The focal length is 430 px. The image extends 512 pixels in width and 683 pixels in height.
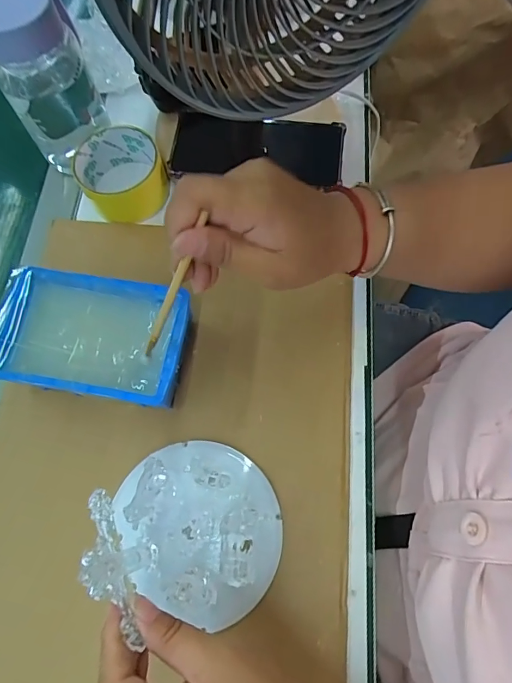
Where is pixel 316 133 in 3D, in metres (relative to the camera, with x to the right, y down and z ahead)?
(0.061, -0.209, 0.430)

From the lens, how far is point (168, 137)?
0.436 metres

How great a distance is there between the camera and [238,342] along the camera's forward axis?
365 millimetres

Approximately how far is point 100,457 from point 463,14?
2.646 feet

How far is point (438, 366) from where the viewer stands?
0.446 metres

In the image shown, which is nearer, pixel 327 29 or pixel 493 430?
pixel 493 430

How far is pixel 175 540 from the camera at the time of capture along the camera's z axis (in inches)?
12.05

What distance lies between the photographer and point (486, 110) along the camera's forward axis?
33.09 inches

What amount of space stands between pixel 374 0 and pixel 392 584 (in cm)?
42.2

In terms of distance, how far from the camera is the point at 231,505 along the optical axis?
32.2 cm

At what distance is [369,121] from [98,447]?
0.491 meters

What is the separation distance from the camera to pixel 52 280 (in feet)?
1.145

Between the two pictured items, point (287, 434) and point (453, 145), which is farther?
point (453, 145)

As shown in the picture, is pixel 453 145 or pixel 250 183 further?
pixel 453 145

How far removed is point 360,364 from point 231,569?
191mm

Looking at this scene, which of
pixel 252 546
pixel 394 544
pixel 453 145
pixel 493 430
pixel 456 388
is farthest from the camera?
pixel 453 145

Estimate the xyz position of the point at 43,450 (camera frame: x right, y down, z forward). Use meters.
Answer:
(-0.235, 0.121, 0.473)

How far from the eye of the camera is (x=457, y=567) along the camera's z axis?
214mm

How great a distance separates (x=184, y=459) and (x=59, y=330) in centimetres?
14.6

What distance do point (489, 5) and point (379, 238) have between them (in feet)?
2.012

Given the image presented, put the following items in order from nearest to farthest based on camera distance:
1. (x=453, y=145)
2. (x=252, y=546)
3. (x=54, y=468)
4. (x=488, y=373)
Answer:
1. (x=488, y=373)
2. (x=252, y=546)
3. (x=54, y=468)
4. (x=453, y=145)

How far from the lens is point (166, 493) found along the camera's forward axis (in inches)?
12.49

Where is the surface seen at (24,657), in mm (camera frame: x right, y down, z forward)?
(-199, 272, 369)
